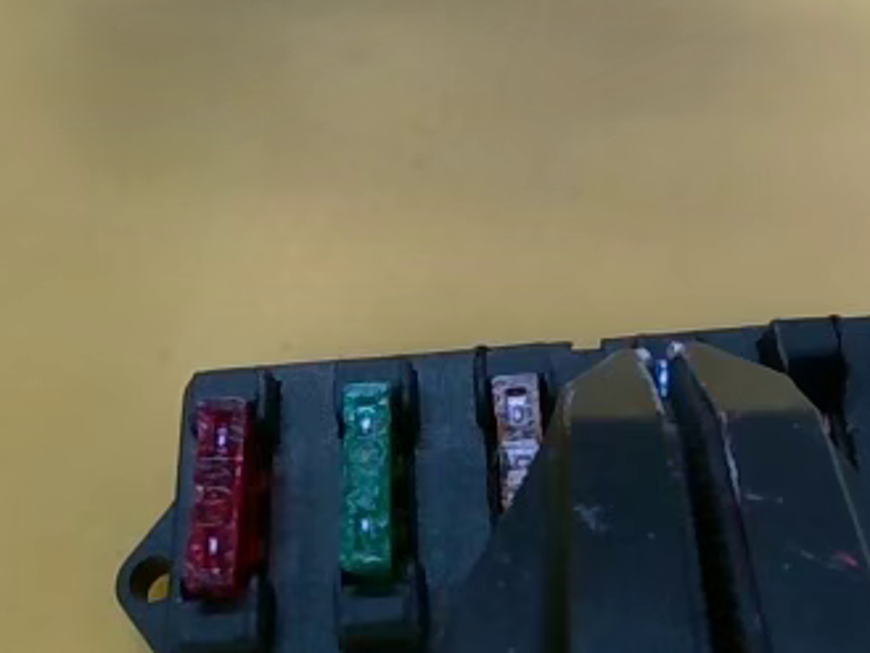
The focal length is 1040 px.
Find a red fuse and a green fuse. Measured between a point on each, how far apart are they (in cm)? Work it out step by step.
Red fuse: pixel (228, 532), depth ≈ 10.5 cm
Green fuse: pixel (368, 416), depth ≈ 11.3 cm
Offset across the image ≈ 1.7 cm
Depth offset = 11.3 - 10.5 = 0.8 cm
Total distance = √(offset across the image² + depth offset²) = √(1.7² + 0.8²) = 1.9 cm
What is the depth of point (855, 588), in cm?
6.2
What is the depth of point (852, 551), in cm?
6.5
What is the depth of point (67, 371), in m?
0.139
